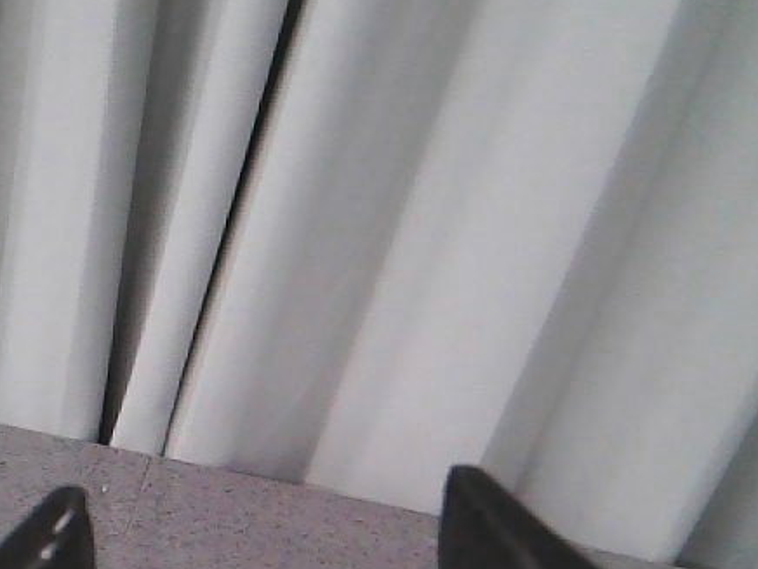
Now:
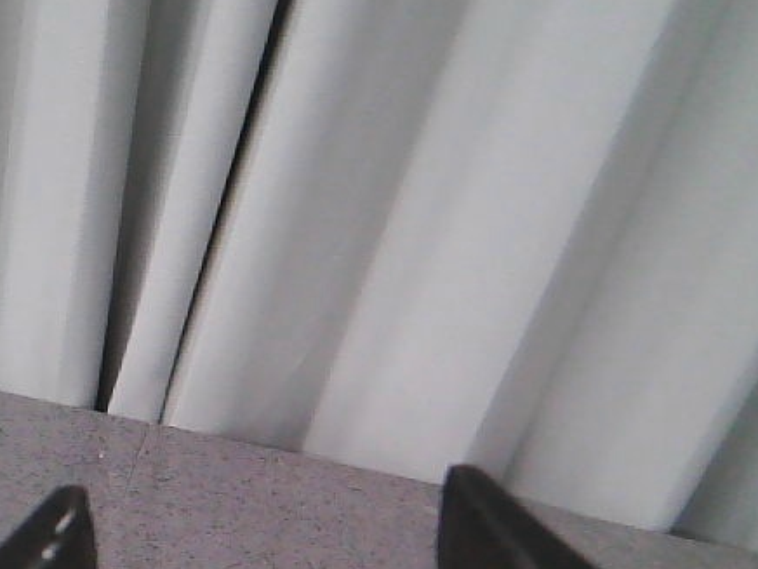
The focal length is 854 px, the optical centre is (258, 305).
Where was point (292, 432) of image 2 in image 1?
[295, 465]
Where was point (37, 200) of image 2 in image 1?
[41, 235]
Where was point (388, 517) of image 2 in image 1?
[392, 550]
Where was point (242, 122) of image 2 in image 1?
[243, 158]
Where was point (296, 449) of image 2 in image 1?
[298, 481]
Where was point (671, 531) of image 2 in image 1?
[676, 562]
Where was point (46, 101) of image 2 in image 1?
[50, 139]
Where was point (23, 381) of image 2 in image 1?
[26, 415]
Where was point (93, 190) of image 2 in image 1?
[96, 225]
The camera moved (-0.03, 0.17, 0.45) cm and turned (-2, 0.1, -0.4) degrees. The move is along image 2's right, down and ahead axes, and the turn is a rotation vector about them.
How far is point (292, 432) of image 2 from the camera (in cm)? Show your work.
In image 1: (295, 465)
Lens distortion: small
Corrected for the turn = (295, 465) rotated by (2, -0.1, 0.4) degrees = (292, 435)
Shift in y = 435 - 432 = 3 px, too small to triangulate
Depth by eye ≈ 70.6 cm
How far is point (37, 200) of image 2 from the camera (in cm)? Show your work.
In image 1: (41, 235)
Lens distortion: small
Corrected for the turn = (41, 235) rotated by (2, -0.1, 0.4) degrees = (39, 203)
Shift in y = 203 - 200 = 3 px, too small to triangulate
Depth by eye ≈ 58.7 cm
